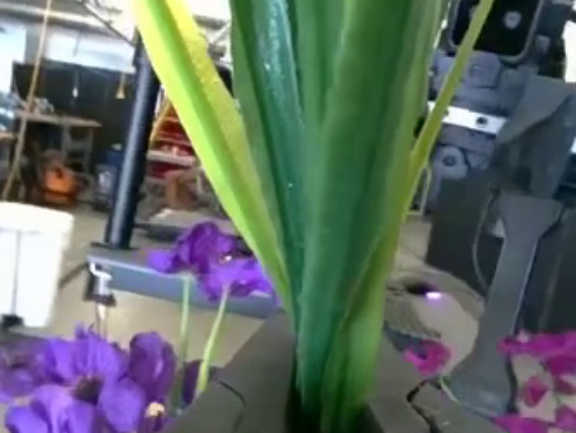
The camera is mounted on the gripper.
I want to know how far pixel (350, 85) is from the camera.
0.069 metres.

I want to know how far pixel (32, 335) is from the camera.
2.784 metres.

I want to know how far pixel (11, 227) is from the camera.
2.770 metres.

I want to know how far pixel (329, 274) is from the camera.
0.075 metres.

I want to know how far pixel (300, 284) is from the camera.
0.079 metres.

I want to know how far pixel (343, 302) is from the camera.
0.075 metres.

